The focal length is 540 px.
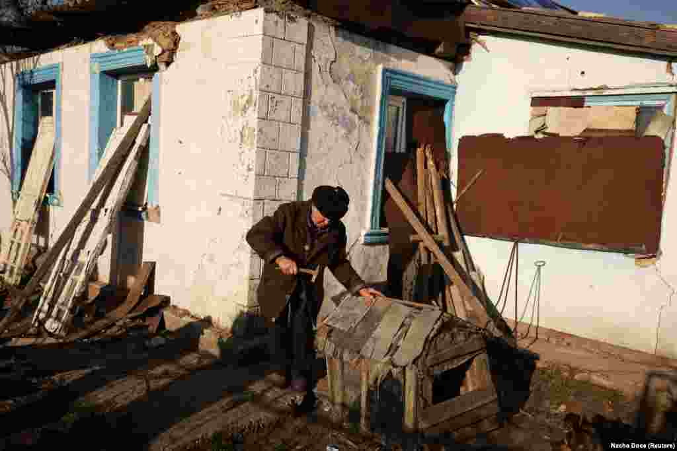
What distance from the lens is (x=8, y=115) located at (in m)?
8.86

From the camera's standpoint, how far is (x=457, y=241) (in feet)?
21.4

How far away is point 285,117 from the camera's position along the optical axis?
5051 mm

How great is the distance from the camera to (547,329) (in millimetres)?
6027

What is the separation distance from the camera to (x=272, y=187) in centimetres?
505

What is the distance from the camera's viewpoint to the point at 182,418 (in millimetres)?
3809

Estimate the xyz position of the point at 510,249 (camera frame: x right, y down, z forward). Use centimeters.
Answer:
(203, 28, 633)

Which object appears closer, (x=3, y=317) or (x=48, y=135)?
(x=3, y=317)

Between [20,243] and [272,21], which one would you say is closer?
[272,21]

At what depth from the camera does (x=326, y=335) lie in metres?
3.85

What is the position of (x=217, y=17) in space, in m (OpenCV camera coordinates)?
(-1.18, -2.02, 5.20)

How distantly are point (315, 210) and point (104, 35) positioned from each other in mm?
4609

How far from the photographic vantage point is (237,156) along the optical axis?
16.5 feet

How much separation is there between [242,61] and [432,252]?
9.32 ft

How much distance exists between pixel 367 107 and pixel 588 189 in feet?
8.25

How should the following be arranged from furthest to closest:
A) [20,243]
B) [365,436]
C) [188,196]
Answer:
[20,243] > [188,196] > [365,436]

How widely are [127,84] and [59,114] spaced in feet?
4.33

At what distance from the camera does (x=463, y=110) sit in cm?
672

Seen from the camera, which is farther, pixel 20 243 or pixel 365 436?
pixel 20 243

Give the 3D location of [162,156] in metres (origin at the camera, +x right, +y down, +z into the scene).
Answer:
(-1.95, -0.77, 5.93)

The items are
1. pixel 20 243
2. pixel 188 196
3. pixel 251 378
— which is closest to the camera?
pixel 251 378

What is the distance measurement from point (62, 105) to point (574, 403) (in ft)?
23.6

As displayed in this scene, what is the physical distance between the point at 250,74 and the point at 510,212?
3.34 metres
